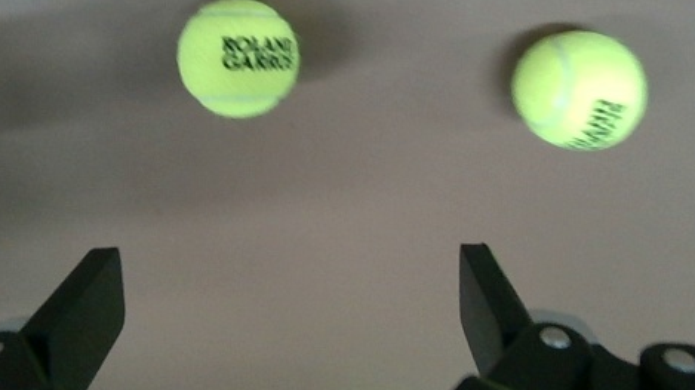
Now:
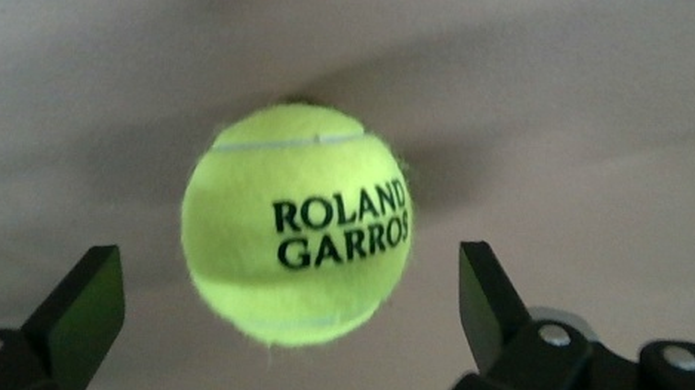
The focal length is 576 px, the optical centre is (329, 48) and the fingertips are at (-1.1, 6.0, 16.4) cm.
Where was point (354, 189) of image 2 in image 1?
[262, 36]
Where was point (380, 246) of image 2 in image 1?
[274, 66]
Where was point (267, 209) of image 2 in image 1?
[219, 41]
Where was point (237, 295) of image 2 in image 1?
[202, 82]
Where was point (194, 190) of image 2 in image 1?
[185, 32]
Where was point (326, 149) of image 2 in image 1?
[252, 18]
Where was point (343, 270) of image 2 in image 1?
[255, 75]
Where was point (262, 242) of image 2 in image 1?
[216, 56]
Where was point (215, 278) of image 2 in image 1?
[192, 73]
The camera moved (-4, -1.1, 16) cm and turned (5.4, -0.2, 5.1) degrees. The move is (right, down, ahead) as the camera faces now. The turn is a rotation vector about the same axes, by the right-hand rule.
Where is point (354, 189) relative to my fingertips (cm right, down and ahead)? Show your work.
Same point in image 1: (262, 36)
Lens distortion: small
Corrected for the turn = (262, 36) rotated by (-5.4, 0.2, -5.1) degrees = (265, 96)
Parallax in y = 96 - 189 = -93 px
Pixels from centre = 96 - 48 = 48 px
Depth = (focal length * move down - pixels from centre * move ahead) / parallax = (576 * (-1.1) - 48 * 16) / (-93) = (-633.6 - 768) / (-93) = -1401.6 / (-93) = 15.1 cm
Right of the camera = (x - centre x) * depth / focal length = (354 - 329) * 15.1 / 576 = 0.7 cm
Down from the camera = (y - centre y) * depth / focal length = (189 - 48) * 15.1 / 576 = 3.7 cm
Offset = (right, down, depth) - fingertips = (0.7, 3.7, 15.1) - (-1.1, 6.0, 16.4) = (1.8, -2.3, -1.3) cm
Between the fingers? no
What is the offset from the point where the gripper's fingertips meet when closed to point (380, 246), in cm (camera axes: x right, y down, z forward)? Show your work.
Same point in image 1: (274, 66)
Lens distortion: small
Corrected for the turn = (274, 66) rotated by (-5.4, 0.2, -5.1) degrees = (280, 125)
Parallax in y = 125 - 246 = -121 px
Pixels from centre = 125 - 48 = 77 px
Depth = (focal length * move down - pixels from centre * move ahead) / parallax = (576 * (-1.1) - 77 * 16) / (-121) = (-633.6 - 1232) / (-121) = -1865.6 / (-121) = 15.4 cm
Right of the camera = (x - centre x) * depth / focal length = (380 - 329) * 15.4 / 576 = 1.4 cm
Down from the camera = (y - centre y) * depth / focal length = (246 - 48) * 15.4 / 576 = 5.3 cm
Offset = (right, down, depth) - fingertips = (1.4, 5.3, 15.4) - (-1.1, 6.0, 16.4) = (2.5, -0.7, -1.0) cm
Between the fingers? maybe
